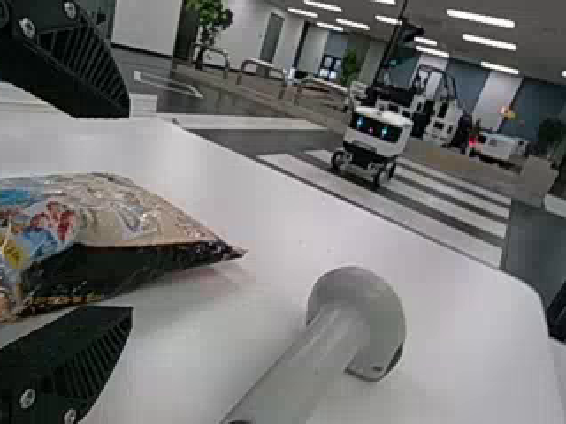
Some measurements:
<question>depth from camera for the surface at [556, 196]
Answer in metres.</question>
<answer>7.11</answer>
<question>depth from camera for the surface at [250, 29]
Answer in metres.</question>
<answer>10.65</answer>
<question>depth from camera for the surface at [296, 138]
Answer in metres.</question>
<answer>5.15</answer>
<question>depth from camera for the surface at [409, 209]
Answer in metres.</question>
<answer>3.57</answer>
<question>depth from camera for the surface at [361, 375]
Answer in metres.</question>
<answer>0.27</answer>
<question>depth from camera for the surface at [458, 165]
Answer in metres.</question>
<answer>6.62</answer>
<question>what is distance of the surface at [361, 16] to the camera
Answer in metres.</question>
<answer>10.19</answer>
